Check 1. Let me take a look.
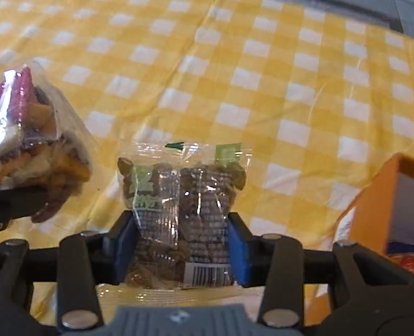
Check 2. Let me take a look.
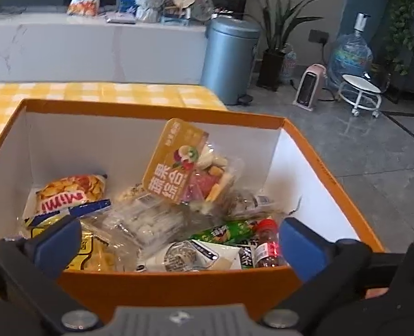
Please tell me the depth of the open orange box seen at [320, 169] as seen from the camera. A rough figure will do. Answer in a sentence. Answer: From the lens, the open orange box seen at [320, 169] is about 315 millimeters away.
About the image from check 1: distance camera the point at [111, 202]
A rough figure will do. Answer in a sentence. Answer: The distance from the camera to the point at [111, 202] is 273 millimeters.
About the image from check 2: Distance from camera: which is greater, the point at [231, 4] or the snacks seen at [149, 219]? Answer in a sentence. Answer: Between the point at [231, 4] and the snacks seen at [149, 219], the one lying at greater depth is the point at [231, 4].
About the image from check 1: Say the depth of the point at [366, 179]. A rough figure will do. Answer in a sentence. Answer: Along the camera's viewing axis, the point at [366, 179] is 290 millimeters out.
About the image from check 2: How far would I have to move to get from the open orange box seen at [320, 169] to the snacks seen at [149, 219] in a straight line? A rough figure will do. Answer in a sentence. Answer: Going straight from the open orange box seen at [320, 169] to the snacks seen at [149, 219] covers 163 millimeters.
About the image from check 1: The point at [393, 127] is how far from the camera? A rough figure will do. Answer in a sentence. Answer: The distance from the camera to the point at [393, 127] is 321 millimeters.
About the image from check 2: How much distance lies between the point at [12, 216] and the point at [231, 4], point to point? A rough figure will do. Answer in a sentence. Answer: The direct distance between the point at [12, 216] and the point at [231, 4] works out to 1876 millimeters.
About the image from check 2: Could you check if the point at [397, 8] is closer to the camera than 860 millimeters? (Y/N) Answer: N
